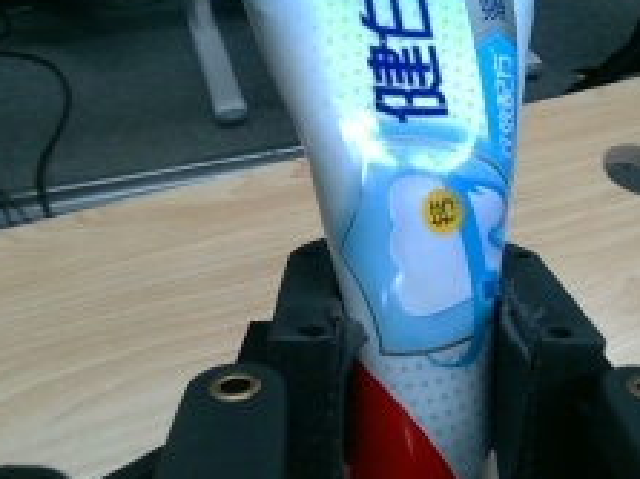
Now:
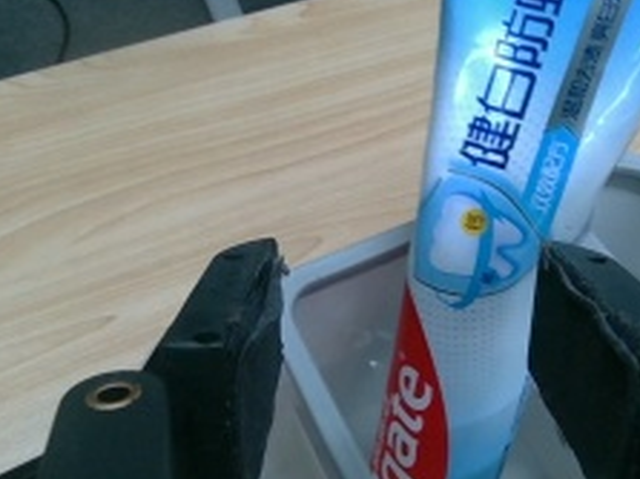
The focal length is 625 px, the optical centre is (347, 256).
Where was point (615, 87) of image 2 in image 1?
moved
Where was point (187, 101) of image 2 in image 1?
[177, 266]
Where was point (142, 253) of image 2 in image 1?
[120, 437]
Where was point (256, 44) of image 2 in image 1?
[248, 205]
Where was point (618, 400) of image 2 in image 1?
on the gripper
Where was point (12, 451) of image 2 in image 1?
out of view
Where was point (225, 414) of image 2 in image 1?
on the gripper
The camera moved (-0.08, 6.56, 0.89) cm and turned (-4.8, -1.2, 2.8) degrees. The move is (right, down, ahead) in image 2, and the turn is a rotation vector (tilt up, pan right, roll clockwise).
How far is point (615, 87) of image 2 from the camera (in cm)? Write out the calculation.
In image 1: it moved, so can't triangulate
Depth ≈ 11.7 cm
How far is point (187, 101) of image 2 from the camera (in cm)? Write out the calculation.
In image 1: (177, 266)
Lens distortion: small
Without the rotation = (177, 266) rotated by (4.8, 1.2, -2.8) degrees = (190, 222)
Shift in y = 222 - 101 = 121 px
Pixels from centre = 222 - 256 = -34 px
Depth = (focal length · move down - pixels from centre · move ahead) / shift = (625 · 6.56 - (-34) · 0.89) / 121 = (4100 - (-30.26)) / 121 = 4130.26 / 121 = 34.1 cm
